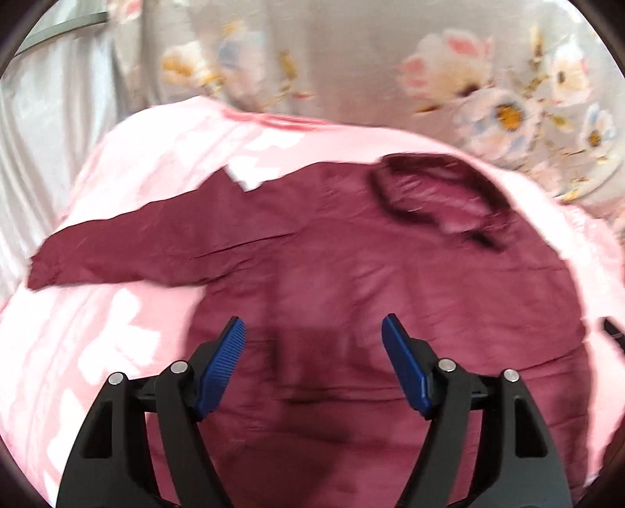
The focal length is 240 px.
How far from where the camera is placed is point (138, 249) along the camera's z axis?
0.239 meters

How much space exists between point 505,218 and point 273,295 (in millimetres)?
338

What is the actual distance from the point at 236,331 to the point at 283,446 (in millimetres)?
96

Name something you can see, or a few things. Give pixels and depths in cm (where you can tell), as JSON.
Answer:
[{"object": "pink blanket", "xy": [98, 352]}, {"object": "pale curtain-like cloth", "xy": [47, 137]}, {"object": "maroon shirt", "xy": [332, 250], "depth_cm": 25.2}]

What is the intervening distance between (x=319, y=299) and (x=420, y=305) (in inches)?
3.80

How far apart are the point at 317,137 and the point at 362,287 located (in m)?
0.354

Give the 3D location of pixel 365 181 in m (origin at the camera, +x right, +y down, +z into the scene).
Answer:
(0.076, -0.103, 0.328)

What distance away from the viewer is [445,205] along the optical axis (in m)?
0.315

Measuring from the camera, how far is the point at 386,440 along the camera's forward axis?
123 mm

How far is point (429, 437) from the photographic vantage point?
0.144 ft

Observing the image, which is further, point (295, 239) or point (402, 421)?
point (295, 239)

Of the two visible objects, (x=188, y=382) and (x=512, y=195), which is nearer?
(x=188, y=382)

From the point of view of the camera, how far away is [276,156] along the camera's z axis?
15.77 inches

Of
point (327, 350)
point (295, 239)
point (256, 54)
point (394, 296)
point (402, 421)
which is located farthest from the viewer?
point (256, 54)

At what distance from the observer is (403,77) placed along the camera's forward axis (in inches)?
13.10

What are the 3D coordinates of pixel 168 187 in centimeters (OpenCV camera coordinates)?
(-23.8, -10.9, 33.8)

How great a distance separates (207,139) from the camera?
396 mm

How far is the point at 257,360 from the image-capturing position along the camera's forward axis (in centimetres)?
16.7
